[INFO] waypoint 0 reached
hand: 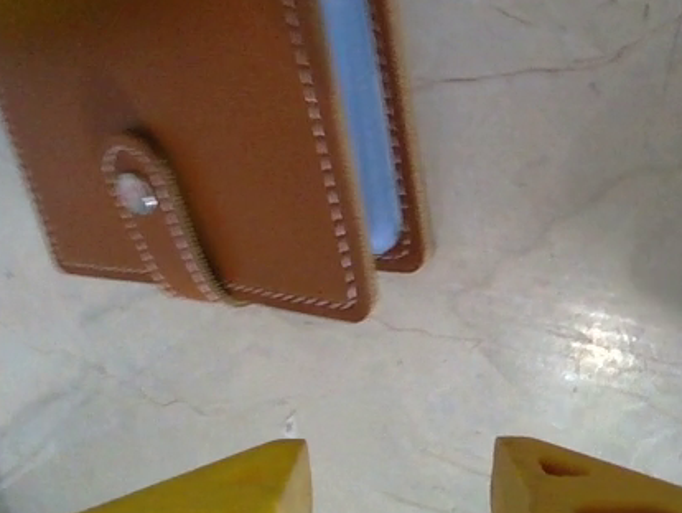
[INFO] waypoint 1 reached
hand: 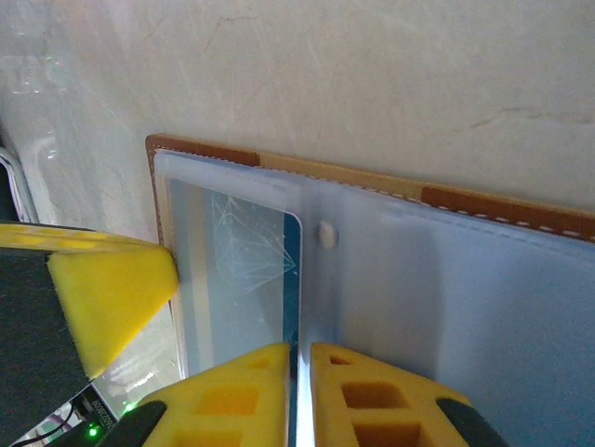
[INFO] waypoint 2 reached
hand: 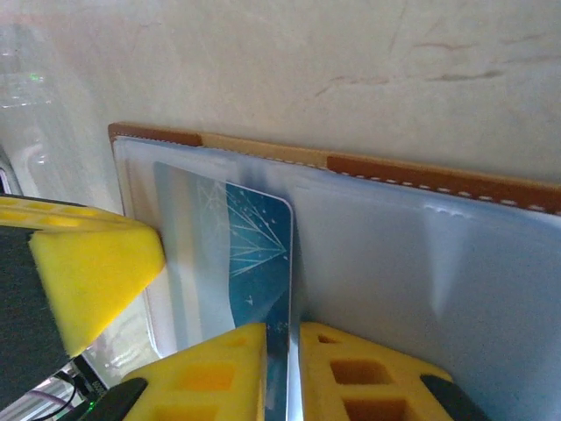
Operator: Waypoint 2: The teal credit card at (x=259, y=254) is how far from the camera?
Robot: 91 mm.
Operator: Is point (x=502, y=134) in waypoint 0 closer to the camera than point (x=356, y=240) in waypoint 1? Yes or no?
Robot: No.
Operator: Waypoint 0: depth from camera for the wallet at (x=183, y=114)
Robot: 124 mm.
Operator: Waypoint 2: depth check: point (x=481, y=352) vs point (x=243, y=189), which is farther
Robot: Point (x=243, y=189).
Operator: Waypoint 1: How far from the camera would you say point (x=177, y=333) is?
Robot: 150 mm.
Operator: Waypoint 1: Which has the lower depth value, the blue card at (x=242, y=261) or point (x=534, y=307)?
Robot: Point (x=534, y=307).
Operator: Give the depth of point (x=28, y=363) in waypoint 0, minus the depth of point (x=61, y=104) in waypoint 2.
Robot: 107 mm.
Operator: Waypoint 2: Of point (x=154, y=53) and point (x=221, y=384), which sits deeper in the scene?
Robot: Point (x=154, y=53).
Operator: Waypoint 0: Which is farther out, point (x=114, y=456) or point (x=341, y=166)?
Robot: Point (x=114, y=456).
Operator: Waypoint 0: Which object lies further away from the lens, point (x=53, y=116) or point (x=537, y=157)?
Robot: Point (x=53, y=116).
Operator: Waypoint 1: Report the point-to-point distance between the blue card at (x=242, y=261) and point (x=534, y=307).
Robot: 72 mm.
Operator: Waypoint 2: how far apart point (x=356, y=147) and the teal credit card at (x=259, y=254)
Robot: 39 mm.
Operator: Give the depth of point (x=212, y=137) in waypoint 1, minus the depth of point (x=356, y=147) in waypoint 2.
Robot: 40 mm.
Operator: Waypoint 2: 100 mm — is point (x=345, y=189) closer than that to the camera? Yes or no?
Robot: Yes.
